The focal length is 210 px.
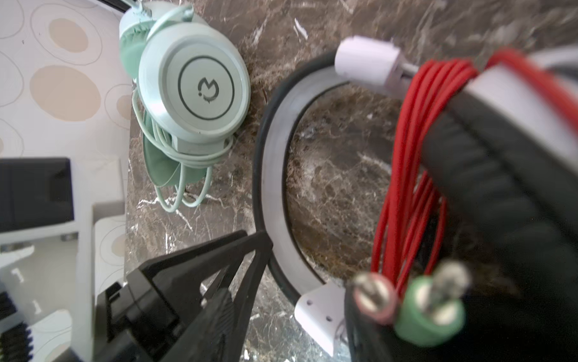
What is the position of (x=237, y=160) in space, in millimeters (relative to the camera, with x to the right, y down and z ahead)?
(-60, -23, 253)

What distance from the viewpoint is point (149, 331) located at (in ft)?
0.34

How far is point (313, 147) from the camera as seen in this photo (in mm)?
189

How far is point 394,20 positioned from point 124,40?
240 mm

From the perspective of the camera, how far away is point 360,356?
7.6cm

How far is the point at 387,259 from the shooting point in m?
0.09

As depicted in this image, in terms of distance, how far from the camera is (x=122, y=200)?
0.378 ft

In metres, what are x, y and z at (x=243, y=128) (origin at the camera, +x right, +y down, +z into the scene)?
(-0.052, -0.057, 0.246)

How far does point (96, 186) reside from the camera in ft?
0.36

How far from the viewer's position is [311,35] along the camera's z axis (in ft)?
0.62

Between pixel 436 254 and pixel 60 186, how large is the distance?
202mm

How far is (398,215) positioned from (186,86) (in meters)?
0.19

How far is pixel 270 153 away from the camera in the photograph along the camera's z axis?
7.29 inches

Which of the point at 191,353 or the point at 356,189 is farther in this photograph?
the point at 356,189

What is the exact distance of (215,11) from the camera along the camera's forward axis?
280mm

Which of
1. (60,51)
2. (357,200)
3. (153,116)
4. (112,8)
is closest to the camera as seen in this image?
(357,200)

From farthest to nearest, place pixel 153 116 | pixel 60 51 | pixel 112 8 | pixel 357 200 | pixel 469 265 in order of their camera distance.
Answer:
pixel 112 8 > pixel 60 51 > pixel 153 116 > pixel 357 200 > pixel 469 265

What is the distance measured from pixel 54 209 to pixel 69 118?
1.764 ft

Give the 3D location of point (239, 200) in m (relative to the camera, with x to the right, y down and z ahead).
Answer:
(-0.058, 0.021, 0.252)

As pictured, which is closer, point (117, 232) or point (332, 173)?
point (332, 173)

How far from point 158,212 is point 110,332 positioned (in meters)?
0.33

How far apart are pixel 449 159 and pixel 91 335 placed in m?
0.15

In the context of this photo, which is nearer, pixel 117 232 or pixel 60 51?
pixel 60 51
